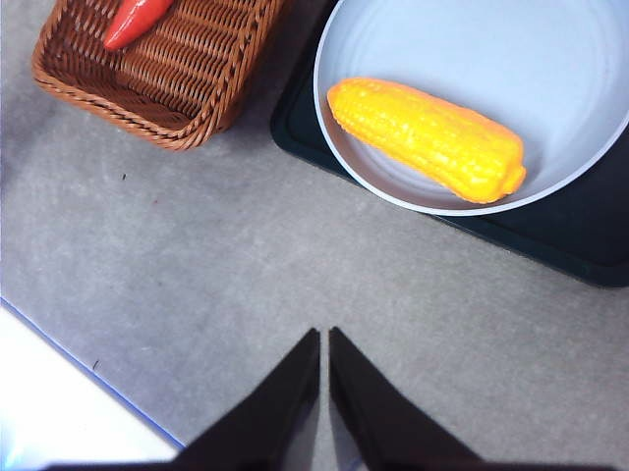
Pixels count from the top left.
How long does the corn near (427, 138) measure from end to end? 13.5 cm.
open gripper how much for the corn near (427, 138)? 4.6 cm.
What's the distance from my viewpoint to the plate near (393, 40)? 32.4 cm.
Tell me the distance from the camera to the corn near (427, 138). 26.2 cm.
